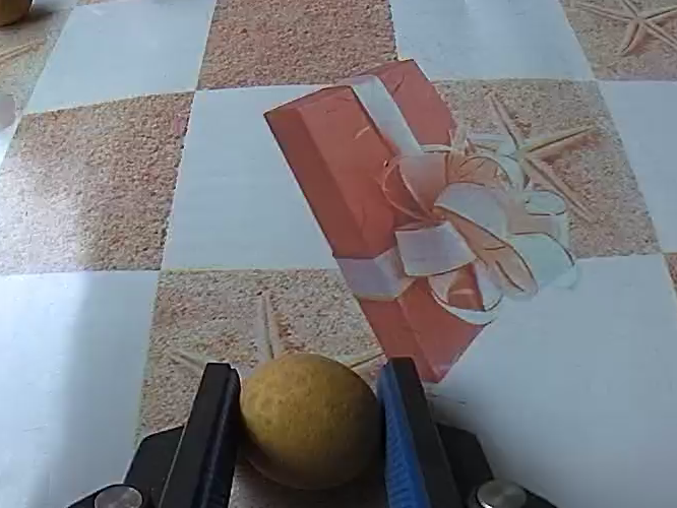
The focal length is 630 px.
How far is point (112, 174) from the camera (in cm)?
17.2
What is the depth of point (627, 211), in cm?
14.8
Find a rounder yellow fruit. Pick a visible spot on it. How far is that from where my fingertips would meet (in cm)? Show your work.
Where the fingertips would meet: at (310, 398), depth ≈ 12.9 cm
Rounder yellow fruit: at (311, 420), depth ≈ 10.3 cm
Ahead = object depth - fingertip depth = 10.3 - 12.9 = -2.6 cm
Right of the fingertips ≈ 0.0 cm
Down from the fingertips ≈ -0.4 cm
Straight-line distance = √(ahead² + right² + down²) = √((-2.6)² + 0.0² + (-0.4)²) = 2.6 cm
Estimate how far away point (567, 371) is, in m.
0.125
